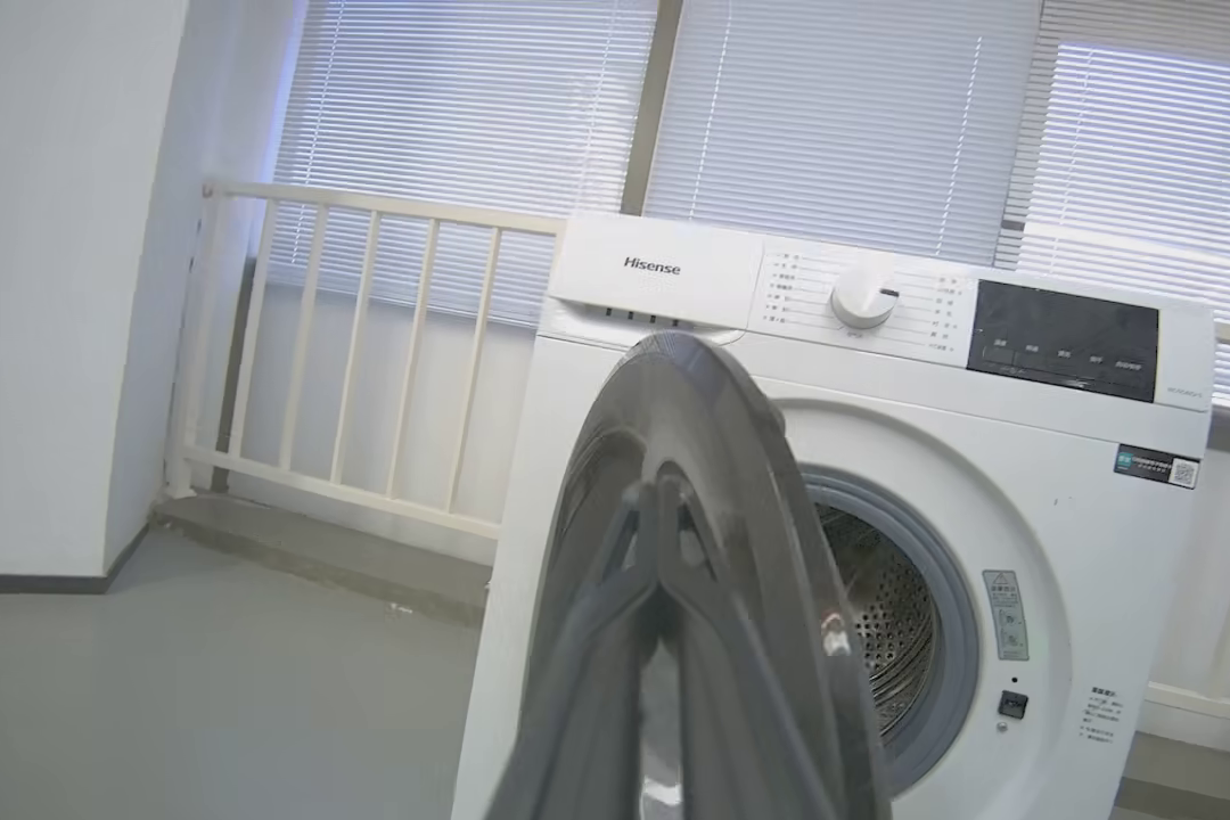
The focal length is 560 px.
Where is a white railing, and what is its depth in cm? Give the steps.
Location: (384, 206)
Endpoints: (343, 502), (384, 197)
Size in pixels = sqrt((384 - 343)^2 + (502 - 197)^2) = 308 px
True size: about 76.2 cm
Distance = focal length * true size / size in pixels = 560 * 76.2 / 308 = 138.5 cm
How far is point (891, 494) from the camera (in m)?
0.470
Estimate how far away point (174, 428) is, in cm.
143.0
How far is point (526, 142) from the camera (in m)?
1.489
